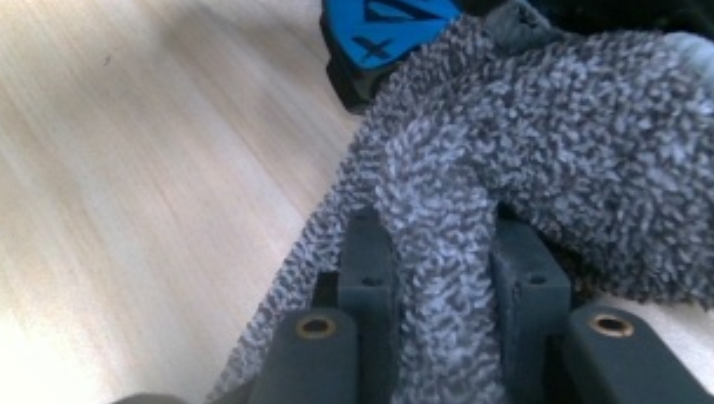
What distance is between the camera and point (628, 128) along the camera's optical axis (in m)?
0.066

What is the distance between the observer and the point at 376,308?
7.0 cm

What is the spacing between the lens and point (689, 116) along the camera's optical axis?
61 mm

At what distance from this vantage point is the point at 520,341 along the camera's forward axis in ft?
0.224

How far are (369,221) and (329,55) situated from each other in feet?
0.211

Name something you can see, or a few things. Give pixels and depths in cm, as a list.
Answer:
- grey terry cloth (597,132): 6.9 cm

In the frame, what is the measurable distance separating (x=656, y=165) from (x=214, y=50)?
123mm

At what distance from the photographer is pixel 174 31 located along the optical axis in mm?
155

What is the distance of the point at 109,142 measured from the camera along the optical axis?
5.62 inches

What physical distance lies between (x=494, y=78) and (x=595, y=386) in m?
0.047

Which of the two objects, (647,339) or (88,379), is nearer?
(647,339)

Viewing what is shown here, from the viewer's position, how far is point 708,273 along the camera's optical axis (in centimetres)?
6.6

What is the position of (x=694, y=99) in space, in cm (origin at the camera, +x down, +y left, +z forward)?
(-1.3, -4.2, 6.1)

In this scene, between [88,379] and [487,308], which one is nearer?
[487,308]

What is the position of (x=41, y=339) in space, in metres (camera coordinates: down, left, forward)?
(0.033, 0.075, 0.124)

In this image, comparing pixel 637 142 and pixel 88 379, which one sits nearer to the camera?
pixel 637 142

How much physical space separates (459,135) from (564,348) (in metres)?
0.036

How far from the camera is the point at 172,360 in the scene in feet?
0.389
